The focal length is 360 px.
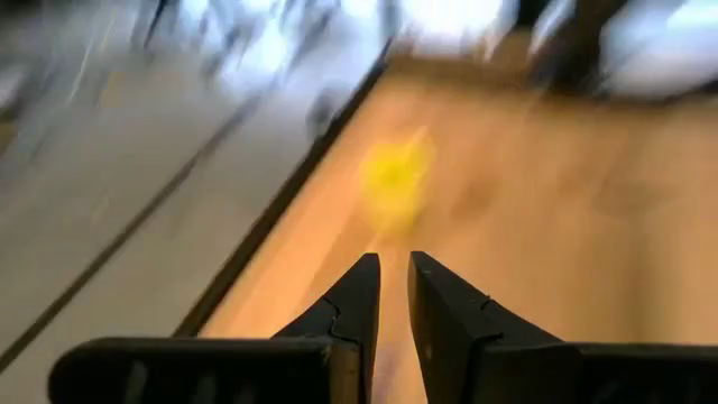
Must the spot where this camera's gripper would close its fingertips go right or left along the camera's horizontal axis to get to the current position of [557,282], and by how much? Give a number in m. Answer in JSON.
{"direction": "right", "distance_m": 0.226}

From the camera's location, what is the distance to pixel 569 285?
1.420 ft

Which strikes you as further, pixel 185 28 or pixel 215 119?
pixel 185 28

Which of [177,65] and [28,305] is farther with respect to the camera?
[177,65]

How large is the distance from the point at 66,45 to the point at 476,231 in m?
3.815

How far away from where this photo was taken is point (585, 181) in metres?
0.528

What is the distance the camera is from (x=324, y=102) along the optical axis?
216.5cm

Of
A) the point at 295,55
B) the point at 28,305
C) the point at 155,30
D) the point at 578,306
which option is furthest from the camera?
the point at 155,30

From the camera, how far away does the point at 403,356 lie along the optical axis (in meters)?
0.406

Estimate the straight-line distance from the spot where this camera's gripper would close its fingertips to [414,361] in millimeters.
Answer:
332

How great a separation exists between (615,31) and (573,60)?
7.0 cm

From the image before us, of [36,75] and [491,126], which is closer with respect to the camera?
[491,126]

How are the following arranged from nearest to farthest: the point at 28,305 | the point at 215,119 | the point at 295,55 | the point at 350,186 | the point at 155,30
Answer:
the point at 350,186
the point at 28,305
the point at 215,119
the point at 295,55
the point at 155,30

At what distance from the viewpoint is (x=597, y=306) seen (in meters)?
0.412

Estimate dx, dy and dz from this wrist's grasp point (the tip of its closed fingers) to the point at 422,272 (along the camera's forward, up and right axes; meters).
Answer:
(-0.020, 0.003, 0.005)

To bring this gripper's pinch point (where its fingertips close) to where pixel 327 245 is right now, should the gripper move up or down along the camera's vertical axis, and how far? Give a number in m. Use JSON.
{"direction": "down", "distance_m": 0.036}

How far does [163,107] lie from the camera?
2365mm

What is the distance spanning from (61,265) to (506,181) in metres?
2.028

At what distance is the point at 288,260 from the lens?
503mm

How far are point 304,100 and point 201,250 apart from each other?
42.56 inches

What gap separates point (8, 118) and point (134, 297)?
6.811 ft

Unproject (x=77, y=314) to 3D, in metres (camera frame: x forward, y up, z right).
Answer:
(1.523, -0.461, -1.204)

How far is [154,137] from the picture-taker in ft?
7.171

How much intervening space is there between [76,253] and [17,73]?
6.526ft

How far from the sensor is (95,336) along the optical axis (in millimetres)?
1455

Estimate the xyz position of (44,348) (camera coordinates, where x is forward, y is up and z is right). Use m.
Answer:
(1.447, -0.574, -1.279)

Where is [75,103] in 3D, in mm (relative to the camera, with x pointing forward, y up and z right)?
(2529, 719, -2016)
